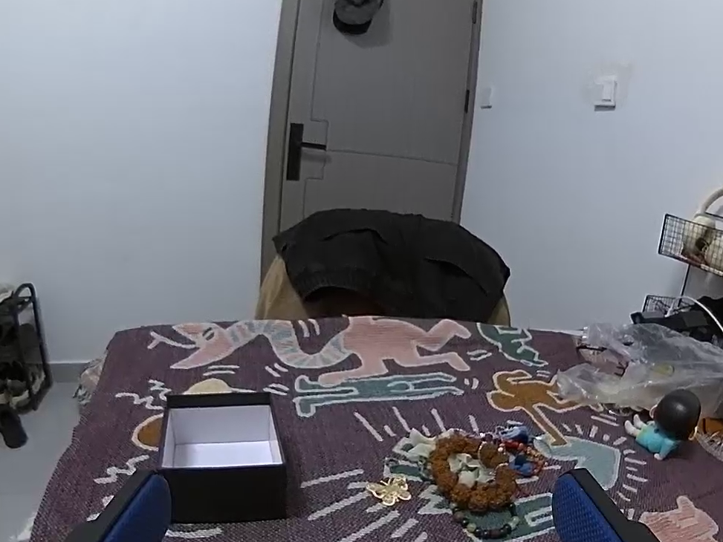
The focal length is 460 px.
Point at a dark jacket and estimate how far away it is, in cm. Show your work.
Position in the image: (391, 265)
Endpoints: (277, 250), (507, 277)
Size in pixels = √((507 − 277)² + (277 − 250)²) = 232 px
Actual size ≈ 48.9 cm
Distance = focal length × actual size / size in pixels = 460 × 48.9 / 232 = 97.0 cm
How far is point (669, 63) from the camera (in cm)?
83.4
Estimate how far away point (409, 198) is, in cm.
193.5
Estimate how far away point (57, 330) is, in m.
1.70
